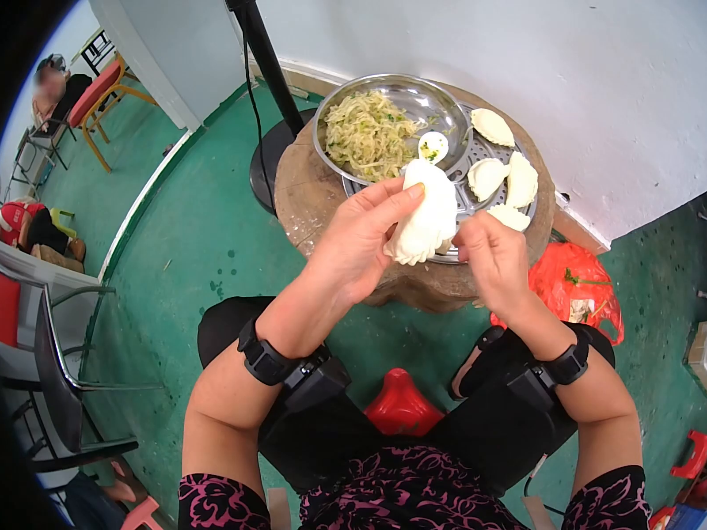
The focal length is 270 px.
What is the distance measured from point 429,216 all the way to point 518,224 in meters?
0.206

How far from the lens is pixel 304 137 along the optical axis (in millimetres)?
401

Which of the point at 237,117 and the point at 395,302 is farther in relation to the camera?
the point at 237,117

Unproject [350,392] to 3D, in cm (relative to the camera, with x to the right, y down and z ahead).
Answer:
(-1.8, 33.9, 67.3)

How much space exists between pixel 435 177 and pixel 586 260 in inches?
27.76

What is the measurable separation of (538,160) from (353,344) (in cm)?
59.1

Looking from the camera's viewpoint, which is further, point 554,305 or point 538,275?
point 538,275

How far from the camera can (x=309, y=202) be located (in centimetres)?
37.1

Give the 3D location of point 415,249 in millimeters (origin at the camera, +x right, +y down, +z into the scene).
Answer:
(50, -13, 216)

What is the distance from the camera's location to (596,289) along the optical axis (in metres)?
0.535

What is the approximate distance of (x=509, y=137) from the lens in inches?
14.06

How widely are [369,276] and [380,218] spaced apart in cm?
5.1

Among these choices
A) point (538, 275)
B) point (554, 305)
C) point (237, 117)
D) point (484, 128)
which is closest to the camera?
point (484, 128)

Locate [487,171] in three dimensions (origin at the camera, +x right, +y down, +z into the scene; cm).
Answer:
(18.5, -13.4, 33.4)

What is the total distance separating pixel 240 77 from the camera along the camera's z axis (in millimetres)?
855

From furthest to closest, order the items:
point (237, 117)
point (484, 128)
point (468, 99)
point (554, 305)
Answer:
point (237, 117) > point (554, 305) > point (468, 99) > point (484, 128)

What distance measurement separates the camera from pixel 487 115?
363 mm

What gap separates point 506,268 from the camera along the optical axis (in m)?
0.196

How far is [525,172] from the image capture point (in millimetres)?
337

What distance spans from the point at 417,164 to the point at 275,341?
0.607ft

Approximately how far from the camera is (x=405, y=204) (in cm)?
19.4

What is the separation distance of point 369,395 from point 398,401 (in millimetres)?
149

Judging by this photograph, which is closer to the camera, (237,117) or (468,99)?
(468,99)
